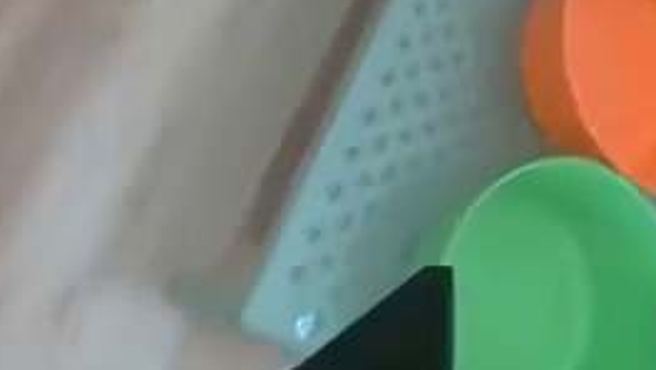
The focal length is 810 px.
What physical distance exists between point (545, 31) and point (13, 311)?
0.854 feet

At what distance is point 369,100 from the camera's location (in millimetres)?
306

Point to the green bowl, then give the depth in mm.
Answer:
(555, 333), 331 mm

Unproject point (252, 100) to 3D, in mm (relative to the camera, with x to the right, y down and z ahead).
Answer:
(-37, -44, 431)

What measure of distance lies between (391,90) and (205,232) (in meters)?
0.150

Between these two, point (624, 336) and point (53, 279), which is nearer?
point (624, 336)

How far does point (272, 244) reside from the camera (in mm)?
293

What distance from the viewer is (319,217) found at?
297 mm

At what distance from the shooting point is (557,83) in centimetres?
29.7

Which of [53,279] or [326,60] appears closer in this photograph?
[53,279]

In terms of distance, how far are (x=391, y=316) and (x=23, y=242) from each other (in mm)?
329

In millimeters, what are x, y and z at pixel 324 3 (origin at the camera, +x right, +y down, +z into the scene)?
(-1, -100, 449)

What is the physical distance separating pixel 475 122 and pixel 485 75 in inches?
0.81

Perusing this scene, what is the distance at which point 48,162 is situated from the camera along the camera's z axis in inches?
15.48

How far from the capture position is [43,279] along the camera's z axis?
1.280ft

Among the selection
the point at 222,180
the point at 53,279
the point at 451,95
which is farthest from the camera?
the point at 222,180

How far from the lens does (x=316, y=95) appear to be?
44.5cm

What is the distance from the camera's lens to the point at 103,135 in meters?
0.403
